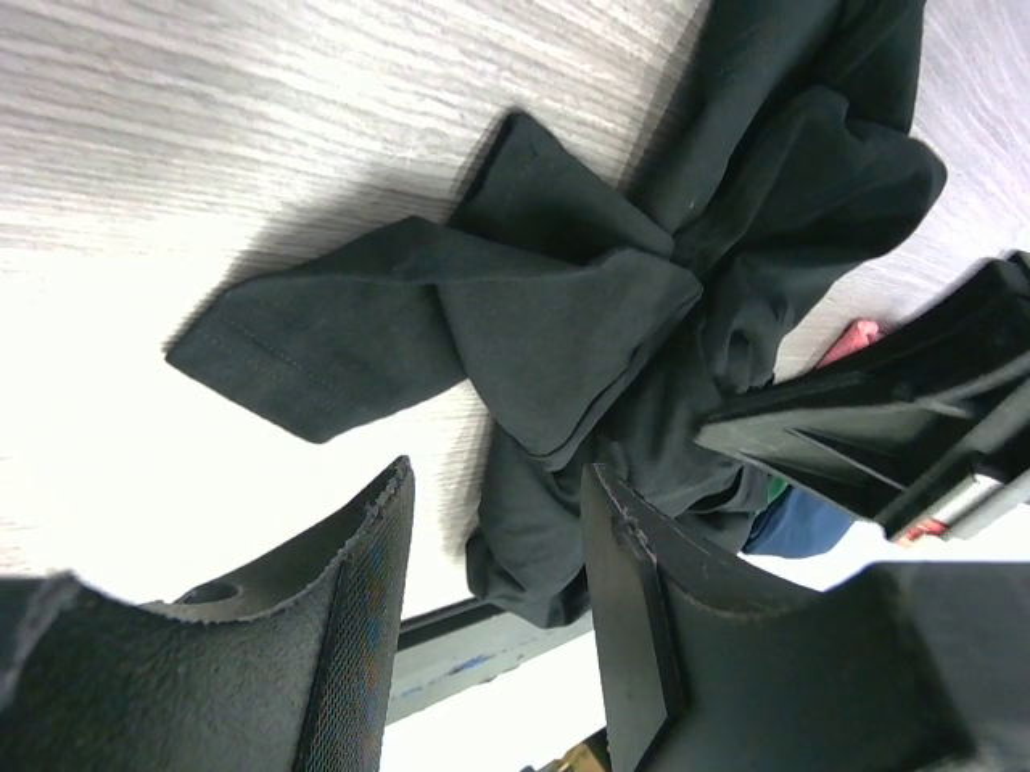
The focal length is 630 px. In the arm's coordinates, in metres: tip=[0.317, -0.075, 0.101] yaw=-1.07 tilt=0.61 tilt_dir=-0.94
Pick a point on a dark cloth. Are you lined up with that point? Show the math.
Dark cloth: pixel (556, 290)
Where the gripper would land if lowered vertically: (356, 297)
Offset right in the picture ≈ 0.066 m
Offset up in the picture ≈ -0.015 m
Picture right, in the arm's axes = (cos(yaw), sin(yaw)) = (cos(-1.07), sin(-1.07)) = (0.480, -0.877)
Picture up, in the arm's axes = (-sin(yaw), cos(yaw)) = (0.877, 0.480)
Move = offset right · picture right + offset up · picture up = 0.066 · (0.480, -0.877) + (-0.015) · (0.877, 0.480) = (0.019, -0.065) m
New position = tip + move = (0.317, -0.075) + (0.019, -0.065) = (0.336, -0.140) m
Length of the move = √(0.019² + (-0.065)²) = 0.068 m
Lined up (within 0.02 m)? 0.068 ≥ 0.02, so no
